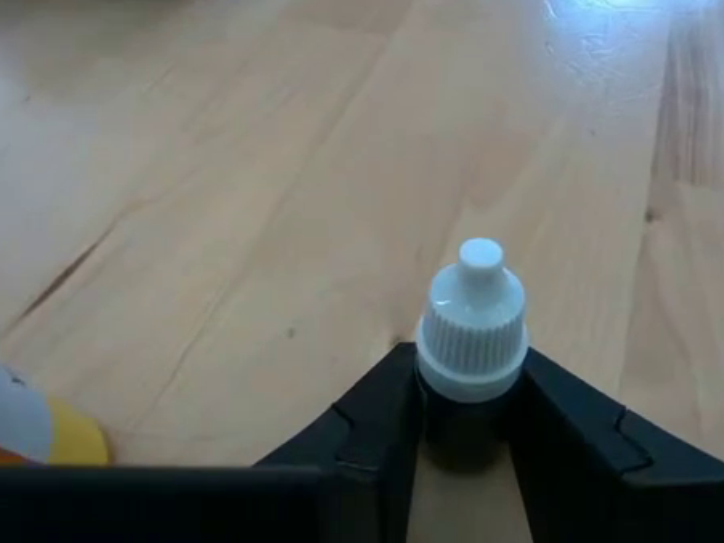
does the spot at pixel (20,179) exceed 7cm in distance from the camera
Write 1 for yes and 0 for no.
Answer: 1
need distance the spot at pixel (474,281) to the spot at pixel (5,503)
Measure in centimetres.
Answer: 5.4cm
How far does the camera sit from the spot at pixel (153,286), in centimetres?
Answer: 13.5cm
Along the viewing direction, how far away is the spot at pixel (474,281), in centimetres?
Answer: 7.1cm
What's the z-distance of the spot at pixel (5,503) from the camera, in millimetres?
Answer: 38mm
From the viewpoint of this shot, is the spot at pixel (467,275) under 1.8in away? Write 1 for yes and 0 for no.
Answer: 0
